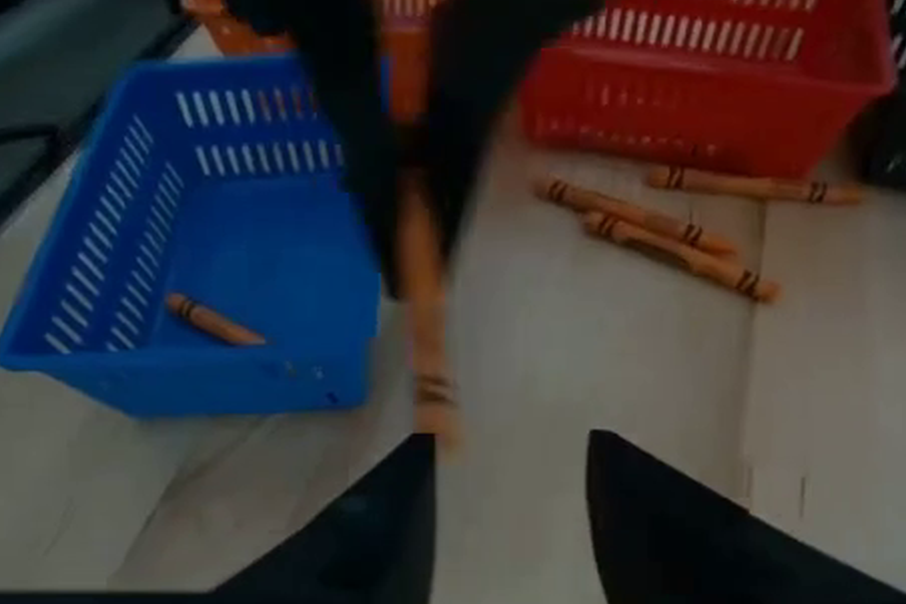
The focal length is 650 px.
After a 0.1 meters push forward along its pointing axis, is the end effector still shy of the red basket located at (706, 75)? Yes
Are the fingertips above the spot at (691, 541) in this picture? Yes
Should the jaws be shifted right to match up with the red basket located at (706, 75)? Yes
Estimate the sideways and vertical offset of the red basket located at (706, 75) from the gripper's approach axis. Right 0.089 meters; up 0.066 meters
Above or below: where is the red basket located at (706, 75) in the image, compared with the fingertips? Above
